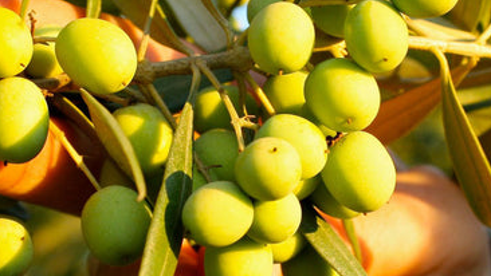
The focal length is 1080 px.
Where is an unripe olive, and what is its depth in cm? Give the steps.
Position in the image: (14, 119)
Endpoints: (14, 77), (14, 162)
Size in the image = 162 − 77 = 85 px
Physical size ≈ 1.8 cm
Depth = focal length × physical size / size in the image = 1080 × 1.8 / 85 = 22.9 cm
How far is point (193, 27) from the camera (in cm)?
32.0
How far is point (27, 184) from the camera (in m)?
0.268
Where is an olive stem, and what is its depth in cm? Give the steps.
Position in the image: (74, 154)
Endpoints: (50, 119), (99, 188)
Size in the image = √((99 − 50)² + (188 − 119)²) = 85 px
Physical size ≈ 1.9 cm
Depth = focal length × physical size / size in the image = 1080 × 1.9 / 85 = 24.1 cm
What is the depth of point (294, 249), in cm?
24.4
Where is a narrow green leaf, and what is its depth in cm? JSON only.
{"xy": [164, 231], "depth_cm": 21.8}
